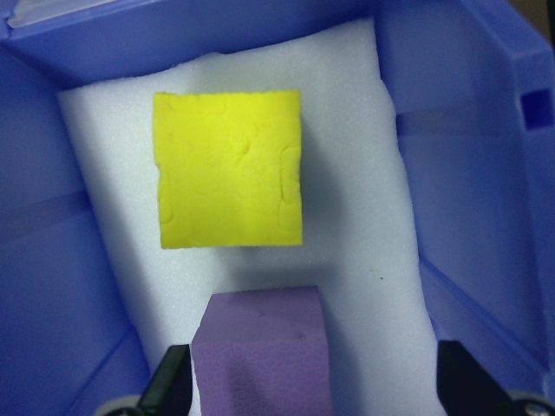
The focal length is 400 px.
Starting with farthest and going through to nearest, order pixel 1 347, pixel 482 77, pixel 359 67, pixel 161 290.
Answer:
pixel 161 290 → pixel 359 67 → pixel 1 347 → pixel 482 77

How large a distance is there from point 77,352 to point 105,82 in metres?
0.136

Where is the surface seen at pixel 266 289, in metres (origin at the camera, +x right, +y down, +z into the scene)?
(-0.008, 0.047, 0.236)

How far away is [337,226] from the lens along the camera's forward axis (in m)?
0.229

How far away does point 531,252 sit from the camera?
0.121 meters

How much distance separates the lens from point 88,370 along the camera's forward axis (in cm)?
19.1

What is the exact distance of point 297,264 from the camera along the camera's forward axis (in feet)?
0.767

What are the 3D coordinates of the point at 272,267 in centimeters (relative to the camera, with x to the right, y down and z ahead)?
(-0.5, 3.4, 23.4)

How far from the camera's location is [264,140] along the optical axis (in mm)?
156

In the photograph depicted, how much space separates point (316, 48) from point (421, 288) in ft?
0.479

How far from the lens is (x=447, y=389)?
133mm

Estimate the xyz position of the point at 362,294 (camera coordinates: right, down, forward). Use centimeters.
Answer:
(4.8, 5.1, 23.6)

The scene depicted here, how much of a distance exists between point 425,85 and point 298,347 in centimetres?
12.4

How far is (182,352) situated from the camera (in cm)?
13.3

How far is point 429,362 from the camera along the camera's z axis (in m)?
0.243

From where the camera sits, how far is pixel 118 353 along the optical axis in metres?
0.218

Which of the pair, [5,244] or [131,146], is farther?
[131,146]

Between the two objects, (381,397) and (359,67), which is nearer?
(359,67)

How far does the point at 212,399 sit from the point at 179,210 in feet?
0.286

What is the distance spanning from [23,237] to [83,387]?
0.245 feet

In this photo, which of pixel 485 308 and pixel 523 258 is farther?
pixel 485 308

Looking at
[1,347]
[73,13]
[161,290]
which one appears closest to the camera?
[1,347]

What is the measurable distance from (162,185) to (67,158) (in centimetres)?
8.5
